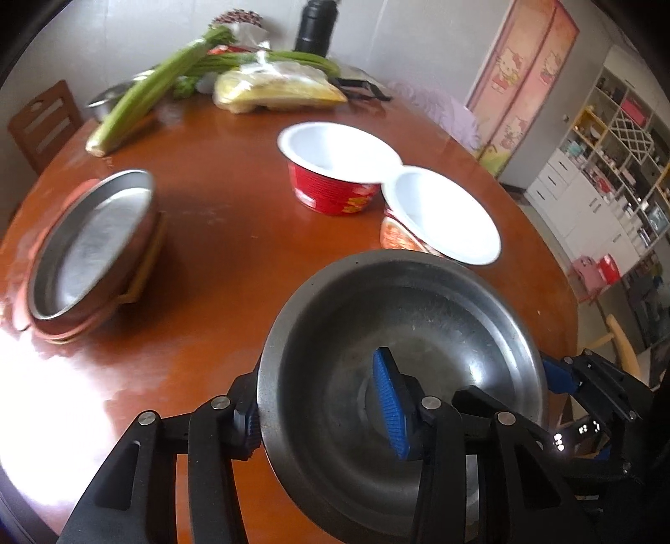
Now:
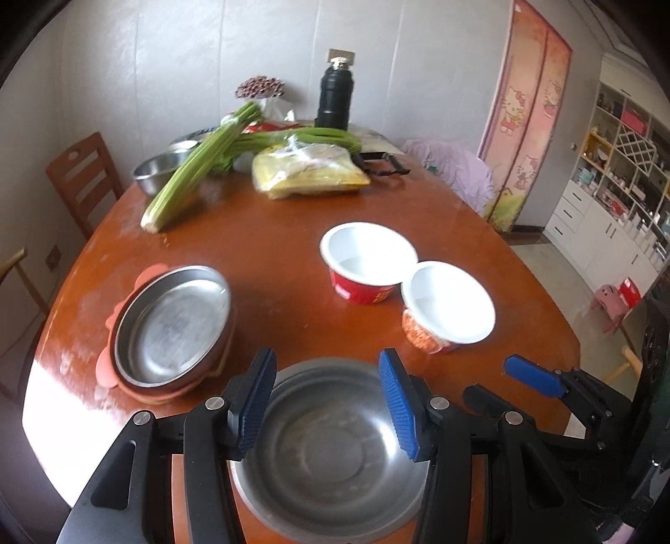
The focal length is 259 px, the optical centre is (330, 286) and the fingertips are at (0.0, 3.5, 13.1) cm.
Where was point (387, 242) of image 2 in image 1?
[365, 143]
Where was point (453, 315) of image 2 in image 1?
[447, 231]
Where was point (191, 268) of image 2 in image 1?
[121, 174]
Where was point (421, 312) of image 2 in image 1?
[409, 217]
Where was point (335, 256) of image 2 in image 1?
[298, 152]
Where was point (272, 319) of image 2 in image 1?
[213, 229]
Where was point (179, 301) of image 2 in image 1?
[107, 216]
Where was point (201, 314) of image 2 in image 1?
[125, 225]
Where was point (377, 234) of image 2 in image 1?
[353, 135]
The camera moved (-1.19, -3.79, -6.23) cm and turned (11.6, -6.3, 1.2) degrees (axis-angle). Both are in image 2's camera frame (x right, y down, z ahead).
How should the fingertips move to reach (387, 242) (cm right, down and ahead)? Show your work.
In image 1: (365, 143)
Lens distortion: too large to triangulate
Depth ~ 31.7 cm
Right of the camera ~ 7.2 cm
Down from the camera ~ -5.6 cm
From the fingertips = (right, down, depth) - fingertips = (7.2, -5.6, 31.7) - (0.0, 3.5, 13.1) = (7.2, -9.1, 18.6) cm
Would the fingertips close on that exact spot? no
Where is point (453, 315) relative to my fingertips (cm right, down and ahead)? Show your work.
In image 1: (447, 231)
Lens distortion: too large to triangulate
Depth ~ 28.3 cm
Right of the camera ~ 14.6 cm
Down from the camera ~ 3.4 cm
From the fingertips = (right, down, depth) - fingertips = (14.6, 3.4, 28.3) - (0.0, 3.5, 13.1) = (14.6, -0.1, 15.2) cm
Would the fingertips close on that exact spot? no
